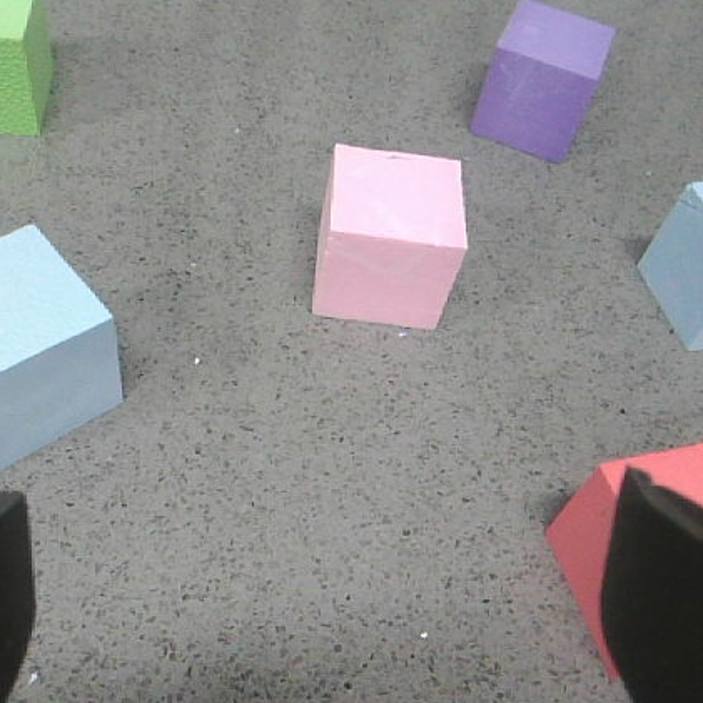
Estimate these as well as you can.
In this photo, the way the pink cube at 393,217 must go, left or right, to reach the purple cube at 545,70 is right.
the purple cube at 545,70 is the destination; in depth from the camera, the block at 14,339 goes farther
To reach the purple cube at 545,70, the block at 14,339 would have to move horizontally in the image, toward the right.
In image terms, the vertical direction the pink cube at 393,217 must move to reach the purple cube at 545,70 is up.
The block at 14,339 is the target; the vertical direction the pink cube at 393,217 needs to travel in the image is down.
